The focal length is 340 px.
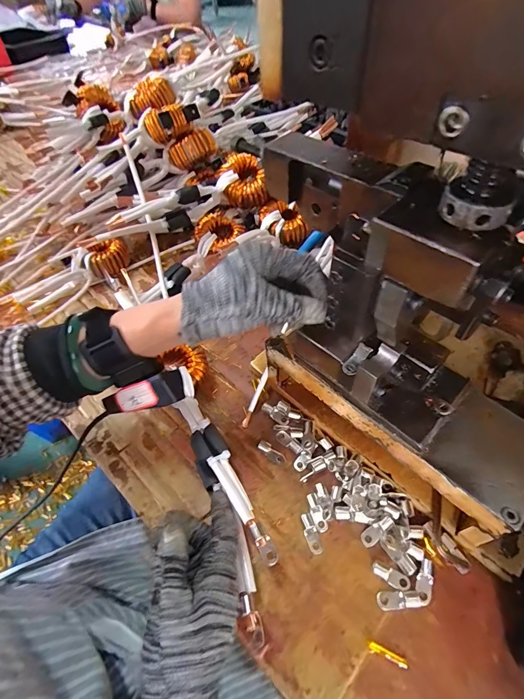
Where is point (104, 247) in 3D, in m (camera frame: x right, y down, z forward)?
(-0.239, -0.155, 0.521)

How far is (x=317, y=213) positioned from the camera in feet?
0.860

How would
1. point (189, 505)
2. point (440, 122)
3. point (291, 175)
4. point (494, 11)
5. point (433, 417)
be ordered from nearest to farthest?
point (494, 11) → point (440, 122) → point (291, 175) → point (433, 417) → point (189, 505)

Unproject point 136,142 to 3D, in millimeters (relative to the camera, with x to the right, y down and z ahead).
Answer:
(-188, -310, 516)

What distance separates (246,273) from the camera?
10.21 inches

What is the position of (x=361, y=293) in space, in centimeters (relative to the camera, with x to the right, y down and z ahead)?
(6.0, -3.4, 20.8)

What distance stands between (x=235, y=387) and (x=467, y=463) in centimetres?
24.6

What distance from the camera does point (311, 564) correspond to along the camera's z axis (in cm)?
30.0

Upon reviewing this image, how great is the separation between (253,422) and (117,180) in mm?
415

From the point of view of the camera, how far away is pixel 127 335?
0.913ft

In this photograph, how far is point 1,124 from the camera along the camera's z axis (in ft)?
2.926

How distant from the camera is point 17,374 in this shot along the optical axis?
0.885 feet

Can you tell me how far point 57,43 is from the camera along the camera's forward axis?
126.6 centimetres

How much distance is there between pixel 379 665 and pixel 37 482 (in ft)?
3.649

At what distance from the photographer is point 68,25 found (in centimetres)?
157.0

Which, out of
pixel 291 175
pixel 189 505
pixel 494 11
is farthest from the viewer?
pixel 189 505

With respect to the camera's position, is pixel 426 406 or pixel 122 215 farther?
pixel 122 215

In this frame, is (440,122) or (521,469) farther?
(521,469)

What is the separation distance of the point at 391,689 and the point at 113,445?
0.319 meters

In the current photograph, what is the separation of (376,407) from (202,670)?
21.3 centimetres

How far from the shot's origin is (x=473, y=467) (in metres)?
0.258

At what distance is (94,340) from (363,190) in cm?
22.6

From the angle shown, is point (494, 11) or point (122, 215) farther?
point (122, 215)
